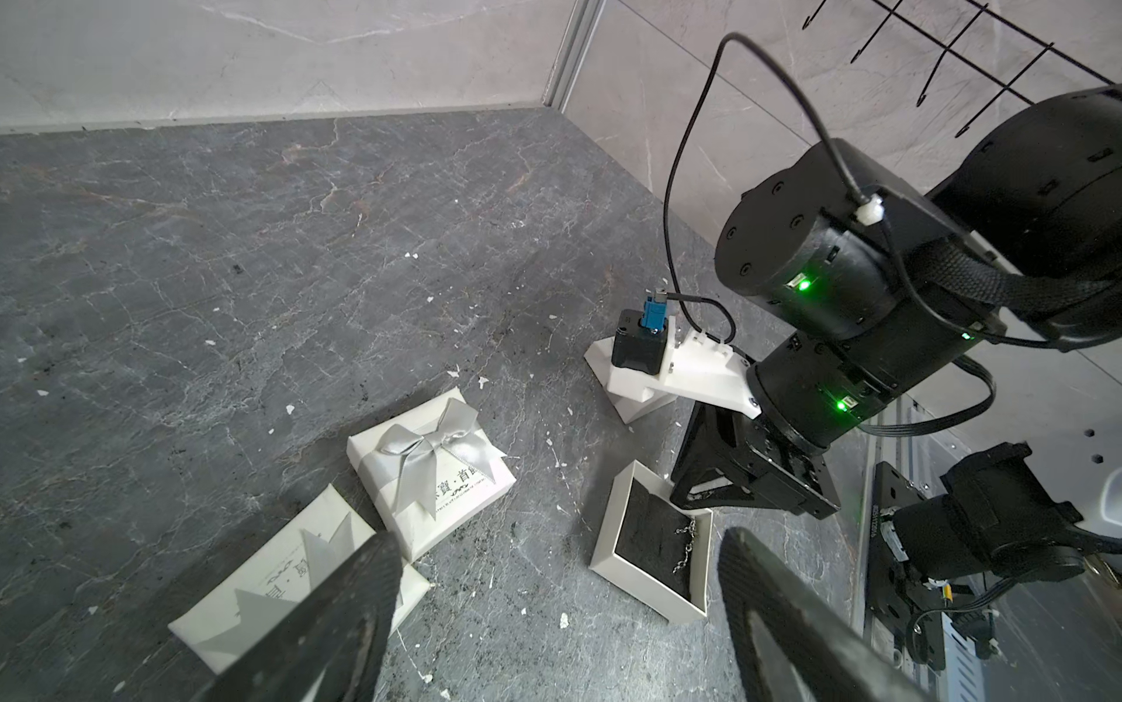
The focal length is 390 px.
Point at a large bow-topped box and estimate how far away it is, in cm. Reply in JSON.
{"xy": [426, 461], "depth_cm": 23.1}
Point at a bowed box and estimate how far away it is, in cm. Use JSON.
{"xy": [469, 491], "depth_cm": 23.7}
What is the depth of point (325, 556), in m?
0.192
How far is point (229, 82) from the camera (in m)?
0.394
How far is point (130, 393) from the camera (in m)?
0.230
